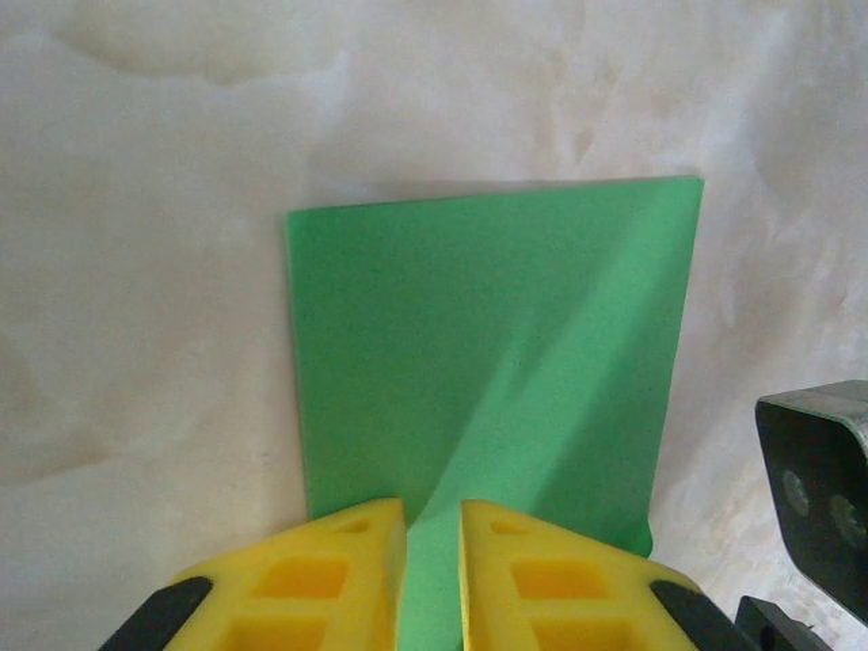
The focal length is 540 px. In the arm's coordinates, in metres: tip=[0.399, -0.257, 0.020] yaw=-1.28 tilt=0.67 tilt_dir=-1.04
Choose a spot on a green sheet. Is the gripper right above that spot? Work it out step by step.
Green sheet: pixel (486, 339)
Spot straight below the gripper: (417, 514)
Gap right in the picture ≈ 0.014 m
Gap up in the picture ≈ 0.030 m
Picture right, in the arm's axes = (cos(yaw), sin(yaw)) = (cos(-1.28), sin(-1.28)) = (0.287, -0.958)
Picture up, in the arm's axes = (-sin(yaw), cos(yaw)) = (0.958, 0.287)
Move = gap right × picture right + gap up × picture up = 0.014 × (0.287, -0.958) + 0.030 × (0.958, 0.287) = (0.033, -0.005) m
Goal = tip + move = (0.399, -0.257) + (0.033, -0.005) = (0.432, -0.262) m
Distance to move = √(0.033² + (-0.005)²) = 0.033 m
Lined up (within 0.02 m)? 0.033 ≥ 0.02, so no
